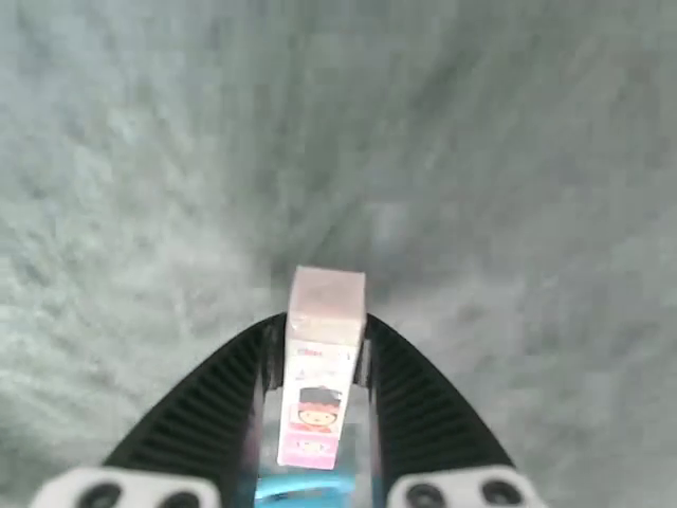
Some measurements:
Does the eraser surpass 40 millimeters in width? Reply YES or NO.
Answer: NO
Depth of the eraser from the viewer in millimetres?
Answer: 113 millimeters
